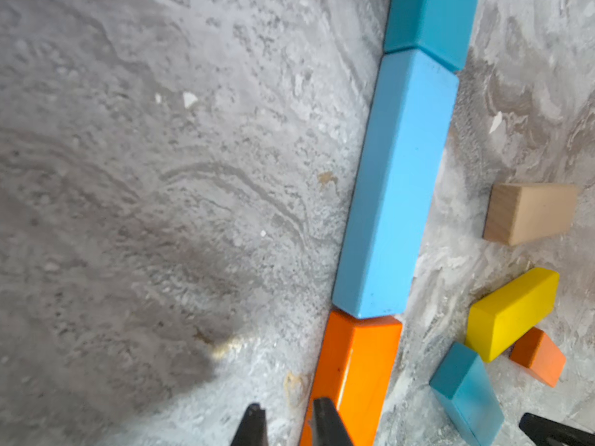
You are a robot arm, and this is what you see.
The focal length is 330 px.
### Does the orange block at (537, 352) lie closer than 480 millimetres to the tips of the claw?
Yes.

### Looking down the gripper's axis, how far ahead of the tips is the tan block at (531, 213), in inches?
4.0

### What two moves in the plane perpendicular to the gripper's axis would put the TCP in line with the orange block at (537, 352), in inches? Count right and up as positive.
(7.1, -3.9)

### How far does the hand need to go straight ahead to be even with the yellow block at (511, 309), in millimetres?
90

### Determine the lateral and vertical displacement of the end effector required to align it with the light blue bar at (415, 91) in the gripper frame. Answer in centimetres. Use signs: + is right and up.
(4.1, 7.6)

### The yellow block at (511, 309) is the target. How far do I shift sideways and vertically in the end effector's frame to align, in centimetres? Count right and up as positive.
(12.9, -4.1)

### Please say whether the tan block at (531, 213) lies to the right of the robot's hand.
Yes.

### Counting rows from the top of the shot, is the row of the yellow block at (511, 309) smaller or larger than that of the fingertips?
Smaller.

